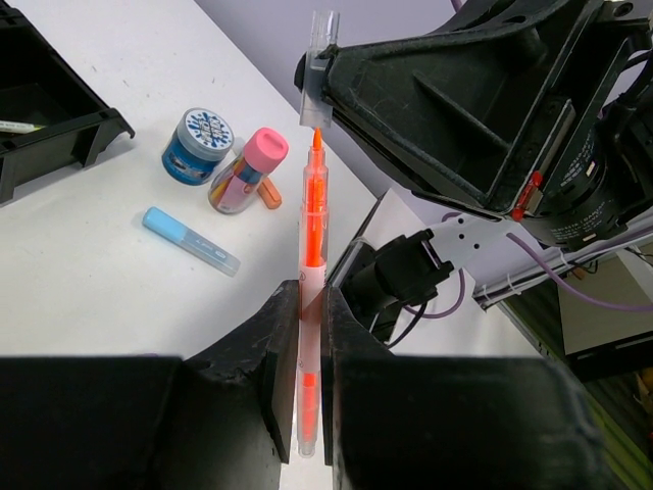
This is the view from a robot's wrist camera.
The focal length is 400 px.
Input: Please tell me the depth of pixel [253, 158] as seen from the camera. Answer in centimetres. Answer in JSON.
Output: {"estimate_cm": 43.9}
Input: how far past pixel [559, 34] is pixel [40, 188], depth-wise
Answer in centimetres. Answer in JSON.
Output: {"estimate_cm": 23.1}
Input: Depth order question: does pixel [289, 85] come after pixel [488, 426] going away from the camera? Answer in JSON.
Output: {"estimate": true}
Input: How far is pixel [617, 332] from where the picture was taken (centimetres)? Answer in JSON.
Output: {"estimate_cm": 303.9}
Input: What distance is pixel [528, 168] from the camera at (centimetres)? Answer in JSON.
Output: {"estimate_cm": 14.8}
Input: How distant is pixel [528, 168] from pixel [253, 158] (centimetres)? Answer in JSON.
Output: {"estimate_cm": 33.7}
